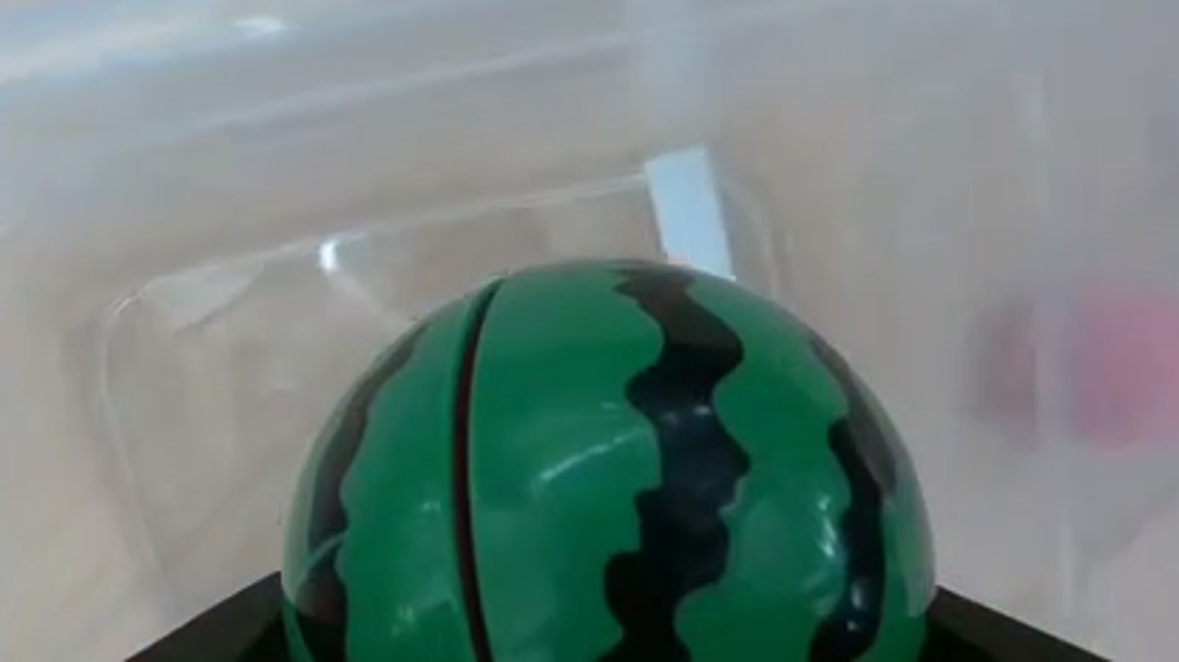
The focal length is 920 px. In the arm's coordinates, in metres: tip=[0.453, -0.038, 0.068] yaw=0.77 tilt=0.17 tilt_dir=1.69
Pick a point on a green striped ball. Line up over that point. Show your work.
Green striped ball: pixel (609, 589)
Going straight down, the gripper lands at: (601, 616)
Offset right in the picture ≈ -0.006 m
Offset up in the picture ≈ 0.015 m
Picture right, in the arm's axes = (cos(yaw), sin(yaw)) = (cos(0.77), sin(0.77)) = (0.718, 0.696)
Picture up, in the arm's axes = (-sin(yaw), cos(yaw)) = (-0.696, 0.718)
Move = offset right × picture right + offset up × picture up = -0.006 × (0.718, 0.696) + 0.015 × (-0.696, 0.718) = (-0.015, 0.007) m
New position = tip + move = (0.453, -0.038) + (-0.015, 0.007) = (0.438, -0.031) m
Length of the move = √((-0.015)² + 0.007²) = 0.017 m
Lined up before the move (within 0.02 m)? 0.017 < 0.02, so yes
